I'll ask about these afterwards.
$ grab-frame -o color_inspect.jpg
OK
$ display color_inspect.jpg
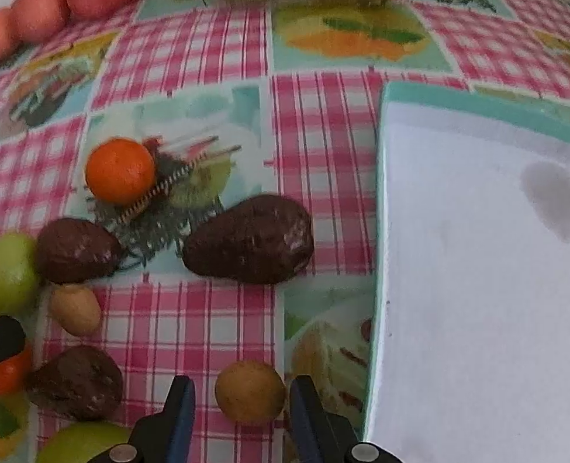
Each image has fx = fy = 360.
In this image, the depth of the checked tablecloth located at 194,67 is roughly 8.4 inches.
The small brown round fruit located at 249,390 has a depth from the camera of 4.5 inches.
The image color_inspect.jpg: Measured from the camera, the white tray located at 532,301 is 5.4 inches away.
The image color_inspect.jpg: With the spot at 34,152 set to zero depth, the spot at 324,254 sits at -1.9 inches.
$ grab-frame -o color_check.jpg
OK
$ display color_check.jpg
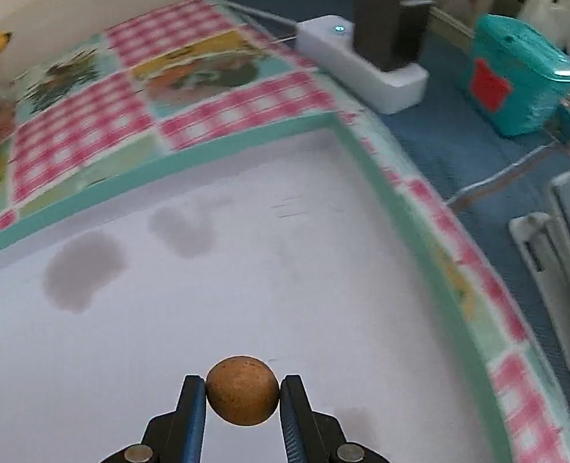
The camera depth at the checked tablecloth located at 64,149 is 9.2 inches.
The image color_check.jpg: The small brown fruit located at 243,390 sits 4.2 inches from the camera.
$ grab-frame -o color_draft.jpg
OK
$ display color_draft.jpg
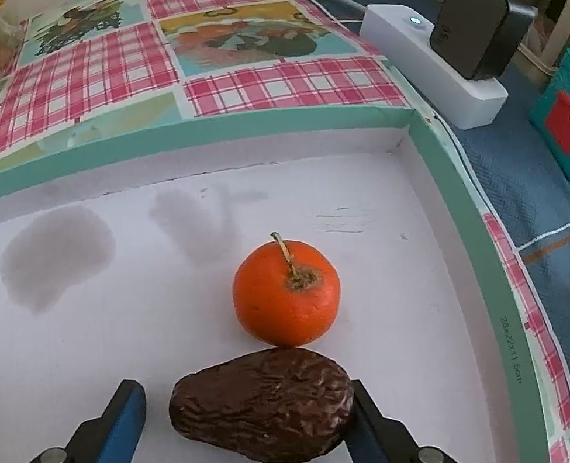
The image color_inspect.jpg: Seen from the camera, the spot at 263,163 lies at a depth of 7.1 inches.
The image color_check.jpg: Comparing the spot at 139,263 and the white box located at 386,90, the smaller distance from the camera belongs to the spot at 139,263.
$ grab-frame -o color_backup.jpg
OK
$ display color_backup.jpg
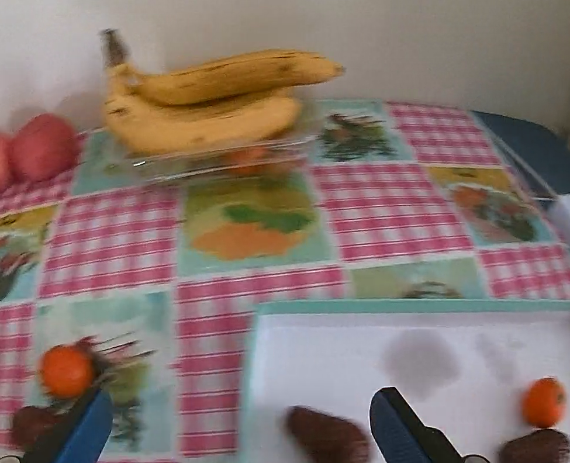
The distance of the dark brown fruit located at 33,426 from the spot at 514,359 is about 13.3 inches.
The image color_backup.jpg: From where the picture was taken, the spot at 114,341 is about 8.7 inches away.
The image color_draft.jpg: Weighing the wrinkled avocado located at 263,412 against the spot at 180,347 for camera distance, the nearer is the wrinkled avocado located at 263,412.
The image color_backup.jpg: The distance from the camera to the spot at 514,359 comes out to 8.6 inches.
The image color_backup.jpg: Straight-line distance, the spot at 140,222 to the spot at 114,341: 4.3 inches.
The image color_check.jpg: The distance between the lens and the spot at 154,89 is 10.5 inches.
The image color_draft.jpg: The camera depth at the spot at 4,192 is 5.0 inches.
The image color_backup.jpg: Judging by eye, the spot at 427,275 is 10.1 inches from the camera.
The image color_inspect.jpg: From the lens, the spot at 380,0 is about 9.3 inches away.
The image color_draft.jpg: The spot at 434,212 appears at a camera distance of 6.1 inches.
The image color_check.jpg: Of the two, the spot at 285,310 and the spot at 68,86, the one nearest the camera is the spot at 285,310.
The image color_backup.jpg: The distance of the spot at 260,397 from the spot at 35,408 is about 5.8 inches.
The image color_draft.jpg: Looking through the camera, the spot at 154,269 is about 5.3 inches away.
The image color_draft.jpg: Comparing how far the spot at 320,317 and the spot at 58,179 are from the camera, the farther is the spot at 58,179.
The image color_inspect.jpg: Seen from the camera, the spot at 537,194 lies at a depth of 6.3 inches.
